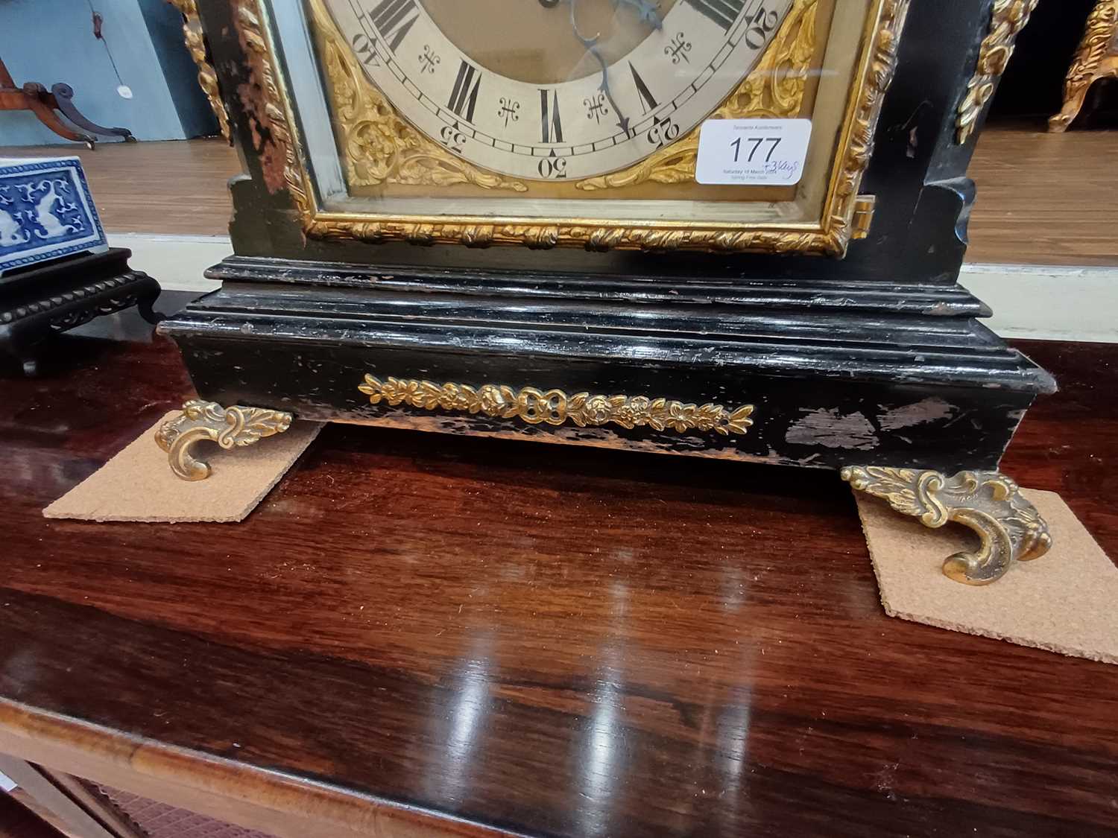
Range to the brass scroll foot at pixel (965, 509), in mm? Reply in plain English. Answer: Relative to the camera, the brass scroll foot at pixel (965, 509) sits at a depth of 251 millimetres.
Tell me the distance between the camera and the point at (1082, 211). I need it in mm. Reply in plain English. Answer: From the viewpoint of this photo, the point at (1082, 211) is 428 millimetres away.
Camera-wise, the point at (928, 171) or the carved gilt ornament at pixel (559, 404), which is closer? Reply in plain English. Answer: Between the point at (928, 171) and the carved gilt ornament at pixel (559, 404), the lens is nearest to the point at (928, 171).
How far is the cork pad at pixel (174, 495) to the point at (928, 171), in mm? Reply in plain English. Answer: distance from the cork pad at pixel (174, 495) to the point at (928, 171) is roughly 311 millimetres
The cork pad at pixel (174, 495) is it farther from camera than the point at (1025, 605)? Write 1 for yes and 0 for no. Answer: 1
depth of the point at (709, 546)
I need it in mm. Reply in plain English. Answer: From the lens, the point at (709, 546) is about 277 millimetres away.
If you stretched a string from the brass scroll foot at pixel (965, 509) straight to the carved gilt ornament at pixel (559, 404), how long would it be, in mm? Reply in plain English. Answer: Straight-line distance, the brass scroll foot at pixel (965, 509) to the carved gilt ornament at pixel (559, 404): 149 millimetres.
Kindly provide the distance between the point at (709, 546) and the point at (1025, 605). I need it in mm. Reply in plain English. Answer: The point at (709, 546) and the point at (1025, 605) sit about 106 millimetres from each other.
